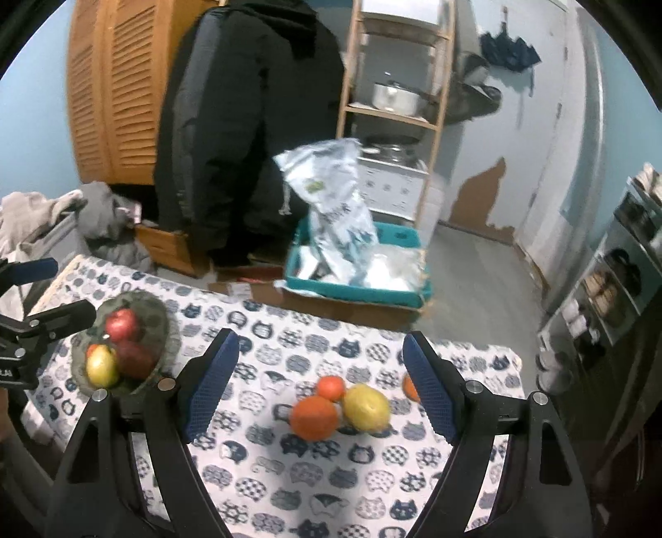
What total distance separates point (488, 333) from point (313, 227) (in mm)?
905

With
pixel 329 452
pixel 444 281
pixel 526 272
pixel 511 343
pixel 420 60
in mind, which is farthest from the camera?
pixel 526 272

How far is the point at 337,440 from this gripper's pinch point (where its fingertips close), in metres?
0.284

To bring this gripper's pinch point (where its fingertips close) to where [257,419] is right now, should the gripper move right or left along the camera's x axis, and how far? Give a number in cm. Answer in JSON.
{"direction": "left", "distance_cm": 9.3}

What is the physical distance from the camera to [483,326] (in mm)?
951

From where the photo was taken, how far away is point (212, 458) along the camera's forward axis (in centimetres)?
25.6

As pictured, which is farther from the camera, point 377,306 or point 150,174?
point 150,174

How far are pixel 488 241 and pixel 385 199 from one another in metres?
1.239

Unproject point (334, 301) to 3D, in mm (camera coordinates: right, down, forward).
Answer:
(33, 80, 598)

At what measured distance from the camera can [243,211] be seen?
71.7cm

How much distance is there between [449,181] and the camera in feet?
3.197

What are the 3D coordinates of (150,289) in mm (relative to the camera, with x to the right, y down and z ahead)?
(-369, 48, 469)

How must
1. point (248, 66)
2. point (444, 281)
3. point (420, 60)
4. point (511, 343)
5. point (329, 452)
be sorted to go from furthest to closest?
point (444, 281) > point (511, 343) > point (420, 60) > point (248, 66) > point (329, 452)

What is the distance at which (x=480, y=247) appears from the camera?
144.7cm

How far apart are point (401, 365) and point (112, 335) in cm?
52.1

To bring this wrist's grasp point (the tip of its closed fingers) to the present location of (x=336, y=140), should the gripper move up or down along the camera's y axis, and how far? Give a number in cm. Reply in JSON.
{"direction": "up", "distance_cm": 34.3}

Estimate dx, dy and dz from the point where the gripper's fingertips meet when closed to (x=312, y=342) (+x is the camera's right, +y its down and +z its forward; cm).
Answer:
(-1.5, 9.1, 29.4)

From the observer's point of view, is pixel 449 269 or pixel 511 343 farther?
pixel 449 269

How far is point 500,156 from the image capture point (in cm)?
118.5

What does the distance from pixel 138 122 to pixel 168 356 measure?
77.0 centimetres

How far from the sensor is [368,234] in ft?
2.282

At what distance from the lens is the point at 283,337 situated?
1.405 ft

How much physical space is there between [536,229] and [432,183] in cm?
102.6

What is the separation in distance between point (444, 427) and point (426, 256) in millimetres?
1353

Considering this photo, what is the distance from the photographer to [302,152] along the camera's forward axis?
528 mm

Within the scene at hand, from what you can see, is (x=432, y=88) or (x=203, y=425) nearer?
(x=203, y=425)

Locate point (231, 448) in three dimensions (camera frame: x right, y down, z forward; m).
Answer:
(-0.124, 0.253, 0.275)
